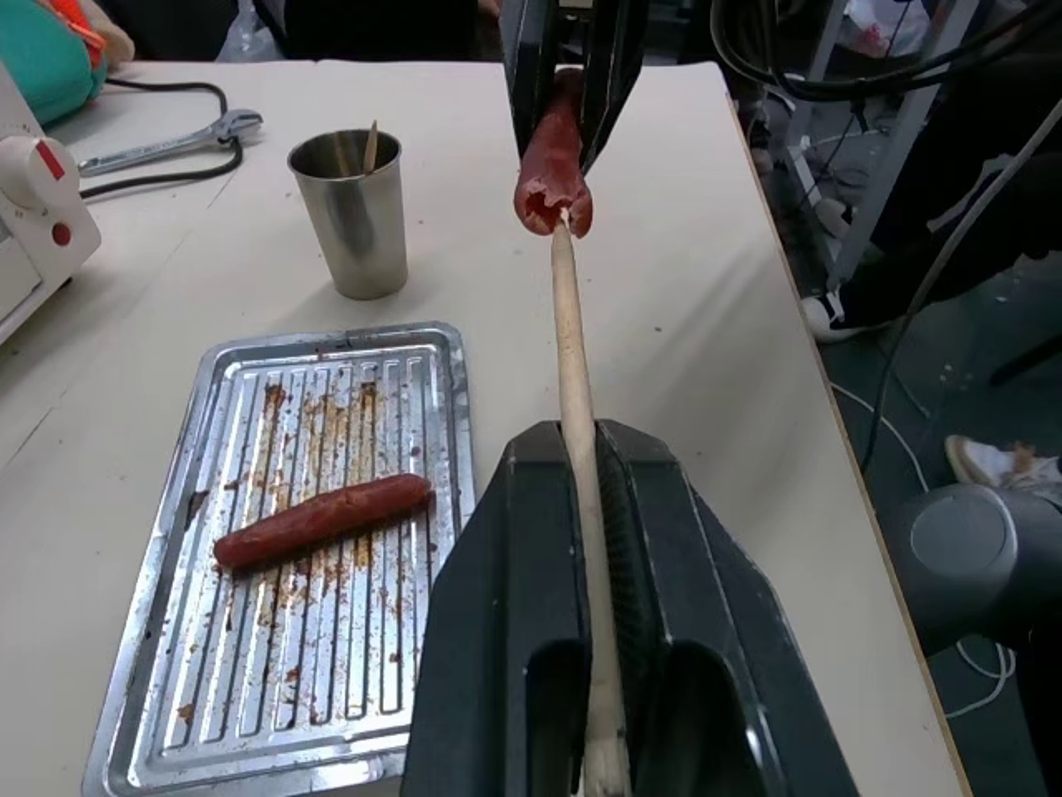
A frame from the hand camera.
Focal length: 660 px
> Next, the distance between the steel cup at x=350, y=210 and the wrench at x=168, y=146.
295 millimetres
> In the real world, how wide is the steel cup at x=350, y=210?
53 millimetres
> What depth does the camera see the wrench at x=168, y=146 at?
532 millimetres
